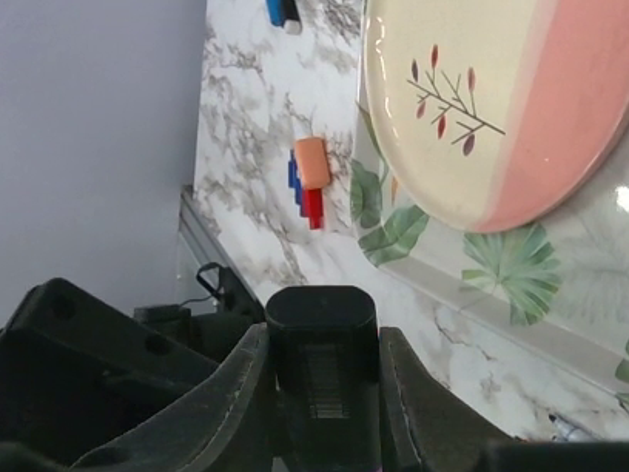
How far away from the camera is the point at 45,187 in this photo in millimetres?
784

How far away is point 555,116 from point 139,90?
61.8 cm

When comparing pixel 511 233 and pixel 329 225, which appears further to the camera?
pixel 329 225

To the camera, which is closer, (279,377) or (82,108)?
(279,377)

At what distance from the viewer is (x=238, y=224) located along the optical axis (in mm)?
686

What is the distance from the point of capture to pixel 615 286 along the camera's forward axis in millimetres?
254

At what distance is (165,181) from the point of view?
851 mm

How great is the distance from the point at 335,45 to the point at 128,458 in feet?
1.419

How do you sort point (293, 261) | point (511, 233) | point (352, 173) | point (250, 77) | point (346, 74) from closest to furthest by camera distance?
point (511, 233) < point (352, 173) < point (346, 74) < point (293, 261) < point (250, 77)

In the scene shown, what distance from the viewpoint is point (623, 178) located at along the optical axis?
0.809 ft

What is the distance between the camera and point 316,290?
0.447 ft

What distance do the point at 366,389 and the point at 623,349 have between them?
0.171 metres

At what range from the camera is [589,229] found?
264 mm

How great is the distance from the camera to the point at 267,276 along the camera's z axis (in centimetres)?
61.9

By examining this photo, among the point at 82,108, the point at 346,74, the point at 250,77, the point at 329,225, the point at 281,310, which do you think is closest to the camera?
the point at 281,310

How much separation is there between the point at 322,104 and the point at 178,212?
445 mm

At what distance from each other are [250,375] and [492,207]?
0.742ft

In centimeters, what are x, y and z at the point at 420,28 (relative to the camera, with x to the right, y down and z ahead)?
(6.2, -12.1, 35.4)

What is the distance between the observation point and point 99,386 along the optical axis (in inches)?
8.14

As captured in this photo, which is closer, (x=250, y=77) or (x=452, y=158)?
(x=452, y=158)

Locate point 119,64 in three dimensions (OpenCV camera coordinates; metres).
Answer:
(-0.233, -0.206, 0.750)

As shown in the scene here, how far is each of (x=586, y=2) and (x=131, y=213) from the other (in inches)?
27.98

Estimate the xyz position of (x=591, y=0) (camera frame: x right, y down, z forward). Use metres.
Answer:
(0.114, -0.097, 0.244)
